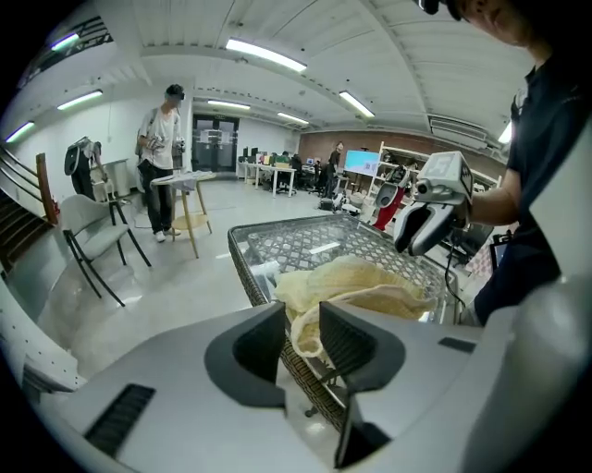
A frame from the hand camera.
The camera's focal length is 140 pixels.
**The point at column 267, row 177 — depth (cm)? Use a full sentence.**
The estimated depth of the point at column 267, row 177 from the camera is 442.7 cm.

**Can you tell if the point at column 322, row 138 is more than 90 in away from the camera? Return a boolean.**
true

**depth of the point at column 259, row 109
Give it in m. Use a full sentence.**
The point at column 259, row 109 has a depth from the camera of 3.897 m.

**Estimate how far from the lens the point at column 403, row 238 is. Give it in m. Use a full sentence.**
In camera coordinates, the point at column 403, row 238 has a depth of 0.195 m.

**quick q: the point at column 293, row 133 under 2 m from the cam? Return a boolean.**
false

